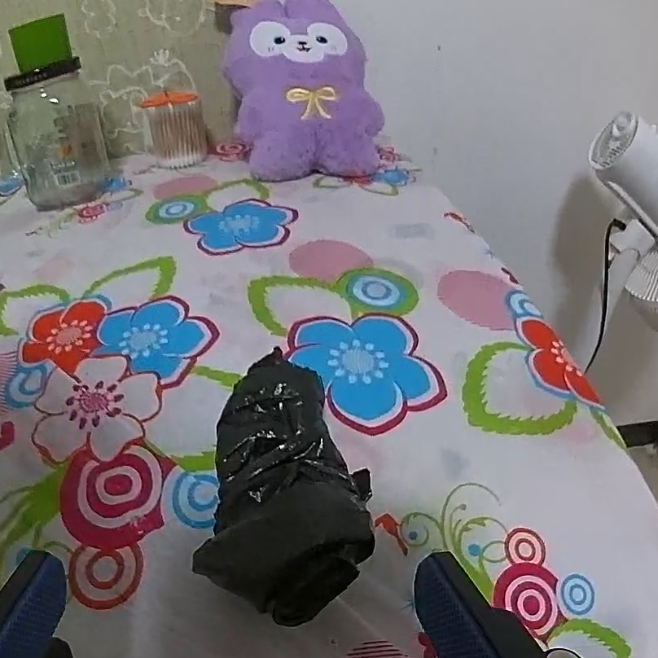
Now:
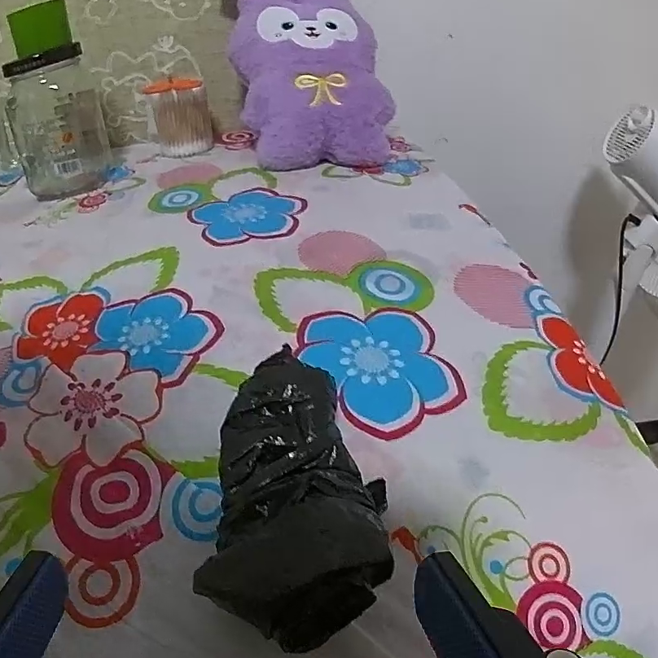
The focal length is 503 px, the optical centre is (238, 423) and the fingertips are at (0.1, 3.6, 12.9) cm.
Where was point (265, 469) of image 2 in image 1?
[258, 460]
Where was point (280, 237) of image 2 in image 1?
[272, 246]
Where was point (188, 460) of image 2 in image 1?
[187, 455]
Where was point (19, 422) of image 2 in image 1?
[27, 421]
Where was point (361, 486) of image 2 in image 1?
[346, 474]
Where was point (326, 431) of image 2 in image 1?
[314, 425]
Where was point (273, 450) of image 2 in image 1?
[265, 443]
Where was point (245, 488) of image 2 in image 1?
[239, 477]
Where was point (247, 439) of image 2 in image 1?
[241, 433]
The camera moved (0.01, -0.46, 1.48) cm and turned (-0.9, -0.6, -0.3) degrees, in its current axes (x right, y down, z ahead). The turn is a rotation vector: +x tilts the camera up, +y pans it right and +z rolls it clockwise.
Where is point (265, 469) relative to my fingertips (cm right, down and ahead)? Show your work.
Match in image 1: (258, 460)
Lens distortion: small
With the camera's turn undone = (258, 460) rotated by (0.9, 0.6, 0.3) degrees = (263, 452)
Shift in y = 452 - 469 = -17 px
Pixels from centre = 452 - 423 = 29 px
Depth = (focal length * move down - pixels from centre * move ahead) / shift = (503 * (-0.46) - 29 * 1.48) / (-17) = (-231.38 - 42.92) / (-17) = -274.3 / (-17) = 16.1 cm
Right of the camera = (x - centre x) * depth / focal length = (265 - 238) * 16.1 / 503 = 0.9 cm
Down from the camera = (y - centre y) * depth / focal length = (469 - 423) * 16.1 / 503 = 1.5 cm
Offset = (right, down, depth) - fingertips = (0.9, 1.5, 16.1) - (0.1, 3.6, 12.9) = (0.8, -2.1, 3.2) cm
Would the fingertips close on that exact spot? no
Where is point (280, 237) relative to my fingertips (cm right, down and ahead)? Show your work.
Match in image 1: (272, 246)
Lens distortion: small
With the camera's turn undone = (272, 246) rotated by (0.9, 0.6, 0.3) degrees = (278, 237)
Shift in x = 278 - 280 = -2 px, too small to triangulate
Depth by eye ~ 30.0 cm
Right of the camera ~ 2.6 cm
Down from the camera ~ -11.7 cm
Offset = (right, down, depth) - fingertips = (2.6, -11.7, 30.0) - (0.1, 3.6, 12.9) = (2.5, -15.3, 17.1) cm
Would the fingertips close on that exact spot? no
